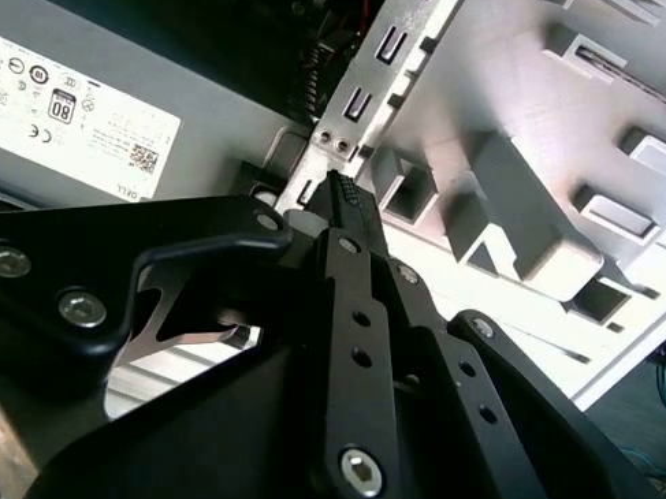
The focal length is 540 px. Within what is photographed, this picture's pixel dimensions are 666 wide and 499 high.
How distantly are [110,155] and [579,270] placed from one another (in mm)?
208

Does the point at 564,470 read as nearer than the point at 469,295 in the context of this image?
Yes

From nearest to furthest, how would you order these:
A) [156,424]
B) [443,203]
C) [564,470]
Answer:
[156,424] → [564,470] → [443,203]

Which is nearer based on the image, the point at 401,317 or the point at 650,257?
the point at 401,317

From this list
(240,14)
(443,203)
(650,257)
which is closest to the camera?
(240,14)

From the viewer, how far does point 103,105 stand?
195mm

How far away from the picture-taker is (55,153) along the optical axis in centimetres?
20.5

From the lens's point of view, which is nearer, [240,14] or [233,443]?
[233,443]

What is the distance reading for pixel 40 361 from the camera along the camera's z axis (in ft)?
0.230

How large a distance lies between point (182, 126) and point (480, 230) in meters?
0.225

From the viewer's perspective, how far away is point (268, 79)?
0.735 ft

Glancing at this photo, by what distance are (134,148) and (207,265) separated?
120 millimetres

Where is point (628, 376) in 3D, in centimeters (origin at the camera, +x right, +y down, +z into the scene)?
(84.3, 36.3, 158.7)

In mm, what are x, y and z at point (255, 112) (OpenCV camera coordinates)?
(-29, -50, 197)

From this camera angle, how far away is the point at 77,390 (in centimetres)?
7.3

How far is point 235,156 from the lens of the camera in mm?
206

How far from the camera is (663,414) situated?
169.4cm

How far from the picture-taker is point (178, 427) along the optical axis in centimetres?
6.7

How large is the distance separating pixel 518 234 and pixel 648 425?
5.852 ft

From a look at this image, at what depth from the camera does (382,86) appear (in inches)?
7.05

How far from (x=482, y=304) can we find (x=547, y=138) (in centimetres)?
14.6

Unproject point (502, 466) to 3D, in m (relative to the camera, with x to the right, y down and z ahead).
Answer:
(0.023, 0.030, 0.076)

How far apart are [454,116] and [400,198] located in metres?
0.064
